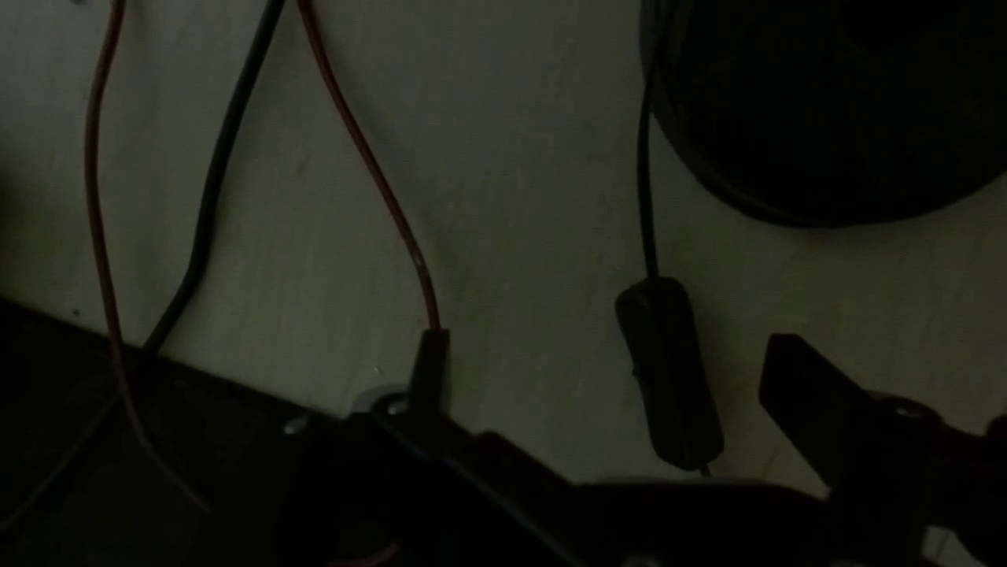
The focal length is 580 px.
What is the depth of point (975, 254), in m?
0.18
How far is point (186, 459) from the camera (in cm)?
19.5
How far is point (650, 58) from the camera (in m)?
0.16
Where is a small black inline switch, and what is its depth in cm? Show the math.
Location: (669, 375)
Edges: (645, 279), (696, 468)
Span in pixels = sqrt((696 - 645)^2 + (468 - 279)^2) = 196 px
Actual span: about 5.8 cm
Distance = focal length * actual span / span in pixels = 580 * 5.8 / 196 = 17.2 cm
